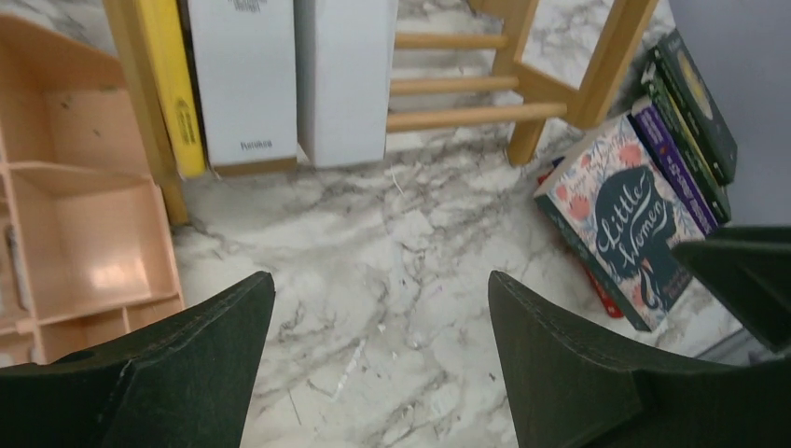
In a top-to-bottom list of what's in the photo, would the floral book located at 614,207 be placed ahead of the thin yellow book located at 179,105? no
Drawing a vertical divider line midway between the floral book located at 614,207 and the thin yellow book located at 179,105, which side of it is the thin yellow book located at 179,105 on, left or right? left
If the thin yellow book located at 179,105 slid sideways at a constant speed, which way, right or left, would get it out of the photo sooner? left
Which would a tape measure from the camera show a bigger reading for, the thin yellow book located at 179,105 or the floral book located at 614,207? the floral book
